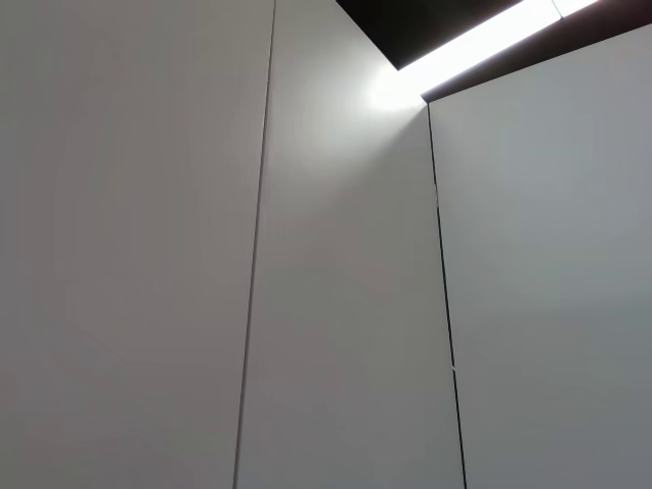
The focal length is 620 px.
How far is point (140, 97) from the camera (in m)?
0.529
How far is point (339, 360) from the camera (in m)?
0.681
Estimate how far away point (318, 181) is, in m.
0.747
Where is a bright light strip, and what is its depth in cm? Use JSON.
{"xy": [460, 55], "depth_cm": 281.7}
